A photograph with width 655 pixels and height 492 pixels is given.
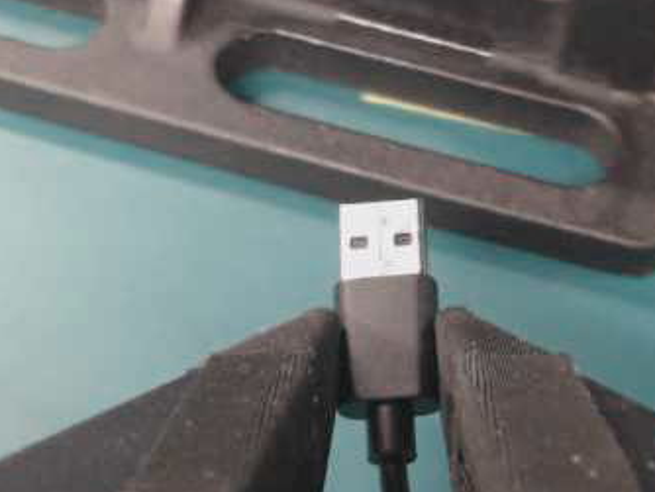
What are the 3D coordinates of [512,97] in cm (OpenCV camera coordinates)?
(3.4, -2.8, 23.8)

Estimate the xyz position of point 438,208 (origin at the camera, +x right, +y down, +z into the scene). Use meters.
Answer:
(0.020, -0.007, 0.226)

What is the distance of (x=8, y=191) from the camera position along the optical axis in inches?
9.18

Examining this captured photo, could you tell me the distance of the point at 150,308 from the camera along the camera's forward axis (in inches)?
8.54

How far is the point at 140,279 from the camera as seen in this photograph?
0.221 m

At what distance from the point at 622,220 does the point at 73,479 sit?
14.4 centimetres

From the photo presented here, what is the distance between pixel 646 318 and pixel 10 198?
0.114 meters

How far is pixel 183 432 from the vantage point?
0.348 ft

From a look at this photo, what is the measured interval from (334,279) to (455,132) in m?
0.042

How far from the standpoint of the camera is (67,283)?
220 millimetres

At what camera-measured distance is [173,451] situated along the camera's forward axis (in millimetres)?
101

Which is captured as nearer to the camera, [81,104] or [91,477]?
[91,477]

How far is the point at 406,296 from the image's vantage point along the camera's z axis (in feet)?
0.543

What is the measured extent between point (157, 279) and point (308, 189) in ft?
0.107

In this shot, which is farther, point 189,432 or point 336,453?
point 336,453

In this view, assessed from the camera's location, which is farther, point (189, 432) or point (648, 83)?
point (648, 83)

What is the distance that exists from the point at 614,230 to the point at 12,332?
10.3 cm

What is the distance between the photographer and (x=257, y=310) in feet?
0.712

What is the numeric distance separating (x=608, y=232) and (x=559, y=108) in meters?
0.030

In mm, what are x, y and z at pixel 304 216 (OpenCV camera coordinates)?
(-4, -5, 231)

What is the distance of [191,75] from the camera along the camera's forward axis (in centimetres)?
23.7
